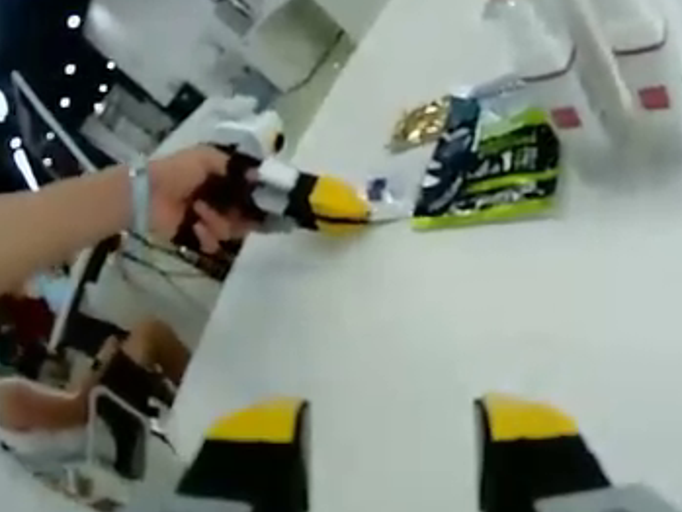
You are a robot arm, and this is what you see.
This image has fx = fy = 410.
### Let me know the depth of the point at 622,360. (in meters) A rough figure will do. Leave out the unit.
0.15

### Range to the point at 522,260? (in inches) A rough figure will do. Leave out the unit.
9

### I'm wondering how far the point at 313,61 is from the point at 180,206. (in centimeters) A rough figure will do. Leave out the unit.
346

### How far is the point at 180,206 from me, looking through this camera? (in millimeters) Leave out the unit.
349

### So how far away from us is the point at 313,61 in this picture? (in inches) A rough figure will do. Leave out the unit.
133

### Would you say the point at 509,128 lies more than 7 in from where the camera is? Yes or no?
yes

